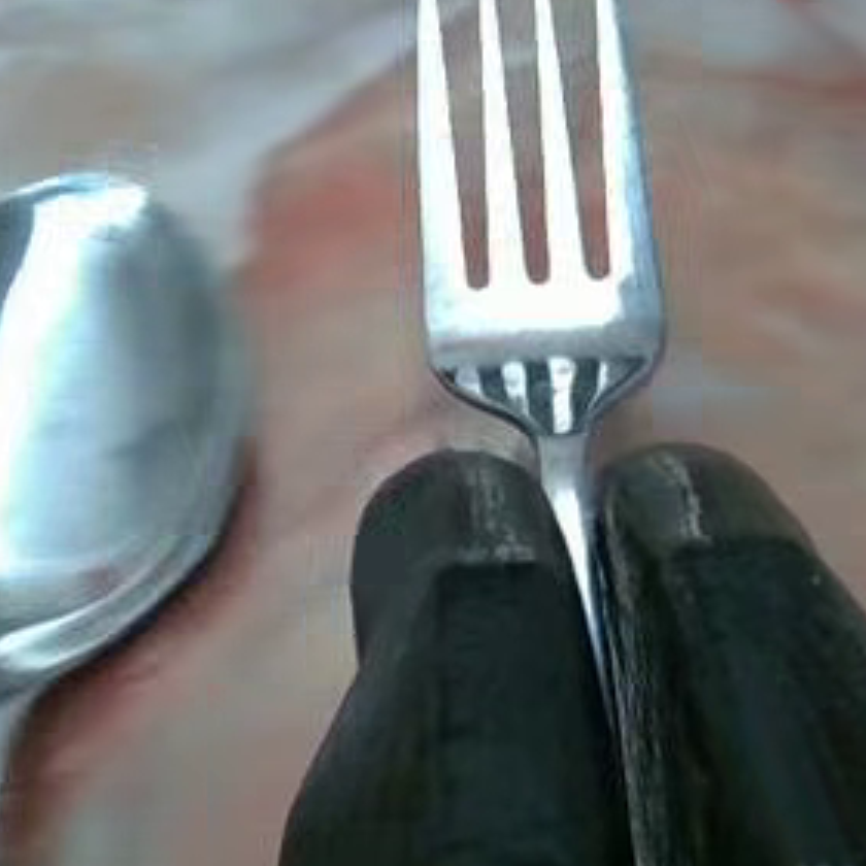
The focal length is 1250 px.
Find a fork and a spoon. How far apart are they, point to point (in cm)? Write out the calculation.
Fork: pixel (545, 351), depth ≈ 13.2 cm
Spoon: pixel (57, 434), depth ≈ 12.0 cm
Offset across the image ≈ 4.9 cm
Depth offset = 13.2 - 12.0 = 1.2 cm
Distance = √(offset across the image² + depth offset²) = √(4.9² + 1.2²) = 5.0 cm
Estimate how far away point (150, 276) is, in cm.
13.0
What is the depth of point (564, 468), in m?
0.126
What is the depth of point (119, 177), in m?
0.176
